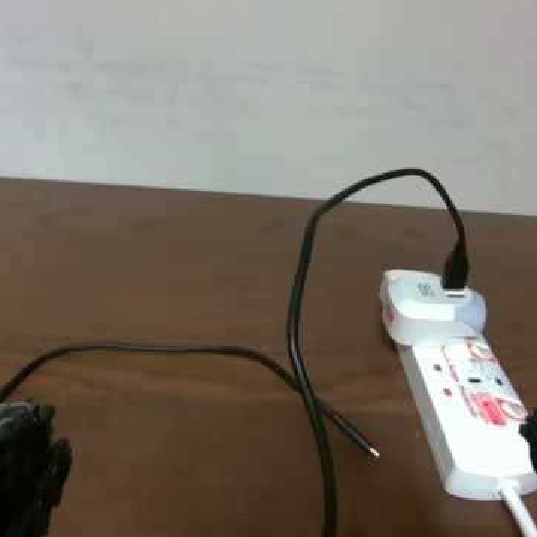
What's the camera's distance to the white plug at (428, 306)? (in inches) I'd estimate 13.1 inches.
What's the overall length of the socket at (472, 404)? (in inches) That's around 4.0 inches.
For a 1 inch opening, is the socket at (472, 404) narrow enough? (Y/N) N
